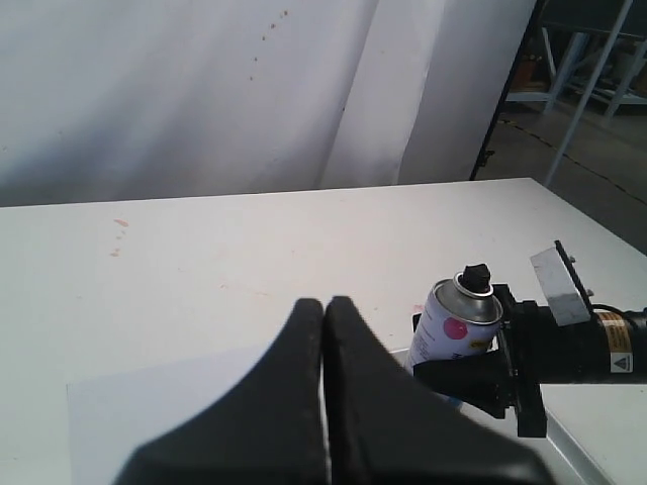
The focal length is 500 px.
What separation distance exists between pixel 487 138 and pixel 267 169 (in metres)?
0.578

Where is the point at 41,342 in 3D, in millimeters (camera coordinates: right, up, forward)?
(-266, -116, 478)

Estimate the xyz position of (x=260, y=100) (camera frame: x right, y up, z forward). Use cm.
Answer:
(-10.8, 21.0, 87.7)

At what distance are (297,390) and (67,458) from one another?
1.321ft

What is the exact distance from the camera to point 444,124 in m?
1.105

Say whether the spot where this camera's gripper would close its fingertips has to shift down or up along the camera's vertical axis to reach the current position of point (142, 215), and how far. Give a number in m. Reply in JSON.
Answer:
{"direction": "up", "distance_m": 0.038}

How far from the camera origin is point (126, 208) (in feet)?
2.290

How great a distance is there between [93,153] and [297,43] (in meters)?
0.379

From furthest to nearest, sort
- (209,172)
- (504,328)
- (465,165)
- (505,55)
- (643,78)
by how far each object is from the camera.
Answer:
(643,78) → (465,165) → (505,55) → (209,172) → (504,328)

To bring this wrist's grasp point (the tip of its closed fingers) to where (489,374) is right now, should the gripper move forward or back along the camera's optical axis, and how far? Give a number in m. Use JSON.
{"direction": "forward", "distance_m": 0.257}

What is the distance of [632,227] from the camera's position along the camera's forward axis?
2.396 m

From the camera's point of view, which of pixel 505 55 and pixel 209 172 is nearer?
pixel 209 172

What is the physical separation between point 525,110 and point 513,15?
9.992 ft

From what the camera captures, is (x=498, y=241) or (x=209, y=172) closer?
(x=498, y=241)

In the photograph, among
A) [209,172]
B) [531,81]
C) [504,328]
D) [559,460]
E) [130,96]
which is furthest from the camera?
[531,81]

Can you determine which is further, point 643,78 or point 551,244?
point 643,78

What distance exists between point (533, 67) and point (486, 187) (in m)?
3.552

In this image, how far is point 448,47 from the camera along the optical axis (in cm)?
98.6

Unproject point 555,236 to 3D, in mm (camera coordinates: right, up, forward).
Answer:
(395, -29, 848)

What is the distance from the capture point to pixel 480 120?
1160 millimetres

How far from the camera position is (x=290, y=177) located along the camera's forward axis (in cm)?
97.8

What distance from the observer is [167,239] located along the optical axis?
652mm

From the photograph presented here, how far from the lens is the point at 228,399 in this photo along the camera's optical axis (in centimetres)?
7.2

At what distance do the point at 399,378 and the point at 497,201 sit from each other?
2.983 ft

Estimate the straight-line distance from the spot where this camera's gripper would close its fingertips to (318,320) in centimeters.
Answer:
2.1

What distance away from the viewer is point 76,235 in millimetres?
626

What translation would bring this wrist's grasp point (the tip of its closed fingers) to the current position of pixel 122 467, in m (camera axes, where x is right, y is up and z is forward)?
(-0.157, -0.161, 0.272)
